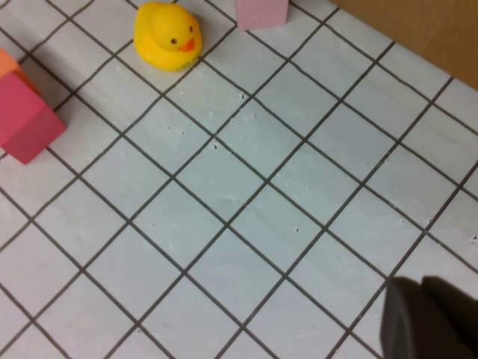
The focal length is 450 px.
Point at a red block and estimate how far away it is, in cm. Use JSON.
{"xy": [30, 126], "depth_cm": 28.0}
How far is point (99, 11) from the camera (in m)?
0.339
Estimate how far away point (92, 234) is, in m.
0.286
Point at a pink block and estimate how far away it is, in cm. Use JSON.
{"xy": [255, 14], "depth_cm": 31.7}
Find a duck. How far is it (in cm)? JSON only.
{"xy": [168, 39], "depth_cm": 29.2}
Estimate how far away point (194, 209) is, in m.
0.291
